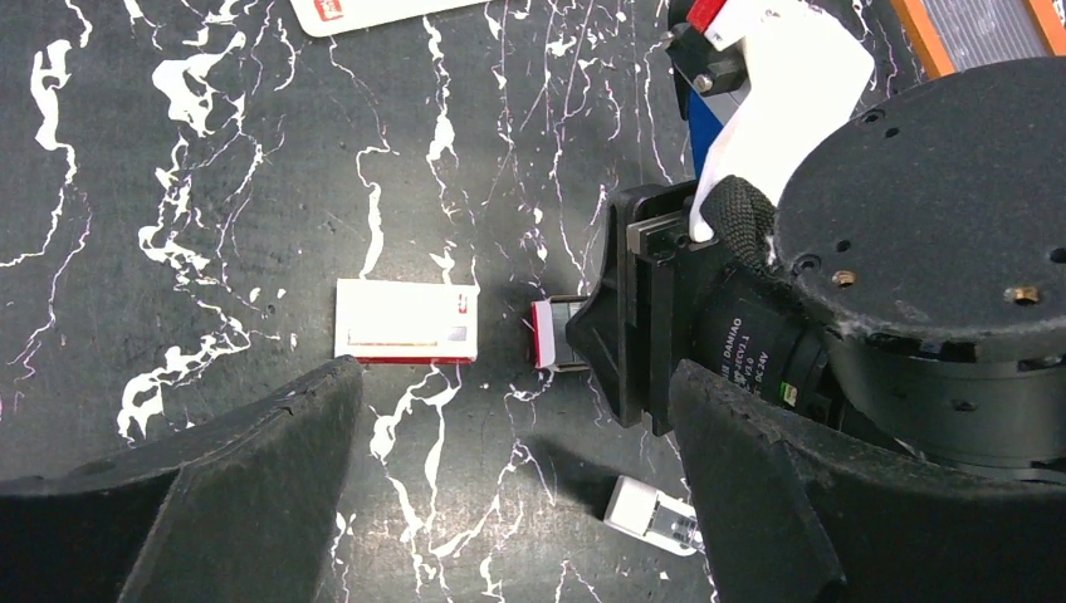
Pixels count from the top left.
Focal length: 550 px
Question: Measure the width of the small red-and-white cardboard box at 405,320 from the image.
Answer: 1.5 inches.

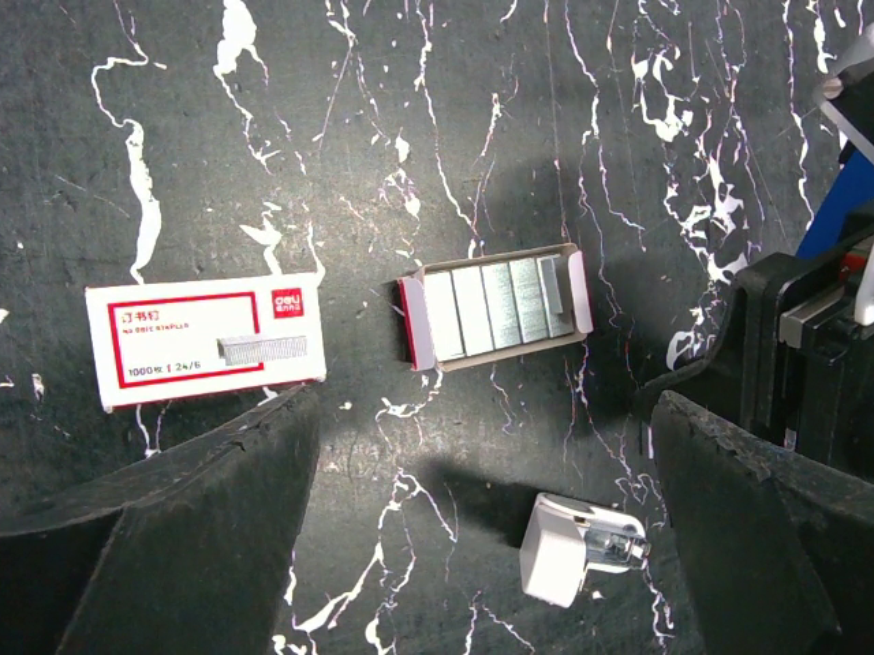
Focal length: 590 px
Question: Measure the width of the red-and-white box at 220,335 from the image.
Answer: 1.4 inches.

